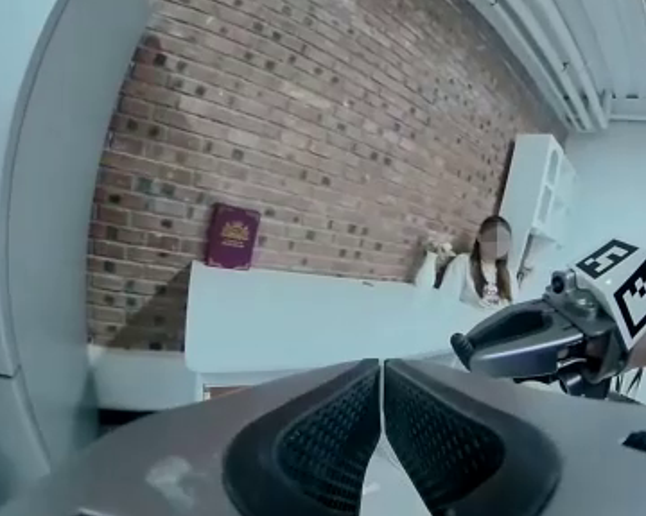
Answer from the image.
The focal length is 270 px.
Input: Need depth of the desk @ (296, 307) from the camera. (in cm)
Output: 79.2 cm
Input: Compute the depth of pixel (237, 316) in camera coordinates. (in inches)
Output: 25.5 in
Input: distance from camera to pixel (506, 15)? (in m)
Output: 0.921 m
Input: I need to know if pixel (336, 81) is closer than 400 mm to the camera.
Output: no
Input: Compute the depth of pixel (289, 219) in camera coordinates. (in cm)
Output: 100.6 cm
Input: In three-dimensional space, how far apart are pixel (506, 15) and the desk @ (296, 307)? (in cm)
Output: 183.0 cm
